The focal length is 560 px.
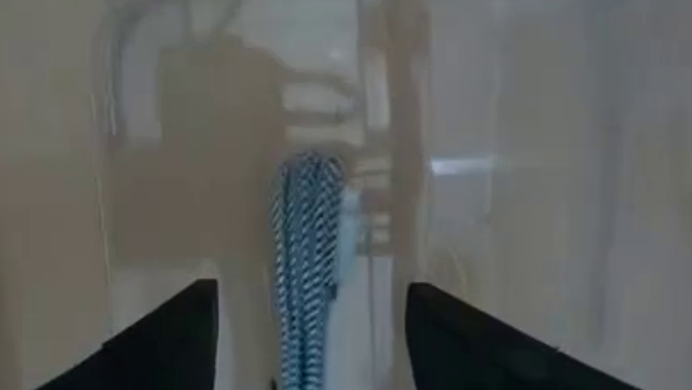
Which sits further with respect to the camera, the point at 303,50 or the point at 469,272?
the point at 469,272

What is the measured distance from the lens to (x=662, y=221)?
18.5cm

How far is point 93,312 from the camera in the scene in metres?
0.148

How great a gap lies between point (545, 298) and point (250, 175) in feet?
0.327

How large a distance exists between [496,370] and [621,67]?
0.129 metres

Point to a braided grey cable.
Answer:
(304,329)

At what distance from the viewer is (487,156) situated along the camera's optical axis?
6.61 inches

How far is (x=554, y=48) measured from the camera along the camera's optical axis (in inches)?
6.60

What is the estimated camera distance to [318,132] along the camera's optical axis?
0.155 metres

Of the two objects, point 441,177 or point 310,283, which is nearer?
point 310,283

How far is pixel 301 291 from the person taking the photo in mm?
141

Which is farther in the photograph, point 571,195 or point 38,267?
point 571,195

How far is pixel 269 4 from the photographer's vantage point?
14.7 cm

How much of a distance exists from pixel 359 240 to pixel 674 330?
111 mm

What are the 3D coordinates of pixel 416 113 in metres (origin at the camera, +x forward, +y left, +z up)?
(0.161, -0.019, 0.023)

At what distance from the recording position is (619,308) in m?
0.187

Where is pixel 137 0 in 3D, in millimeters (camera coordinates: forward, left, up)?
(139, 54, 50)

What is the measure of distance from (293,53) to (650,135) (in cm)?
11.1
